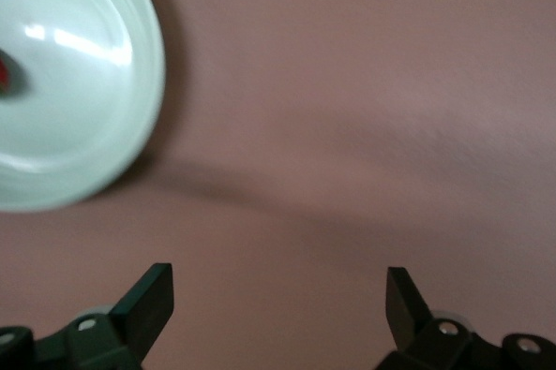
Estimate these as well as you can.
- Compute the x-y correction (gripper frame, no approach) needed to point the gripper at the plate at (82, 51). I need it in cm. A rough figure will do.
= left 14, up 12
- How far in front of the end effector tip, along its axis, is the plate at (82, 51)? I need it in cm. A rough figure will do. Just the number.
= 9
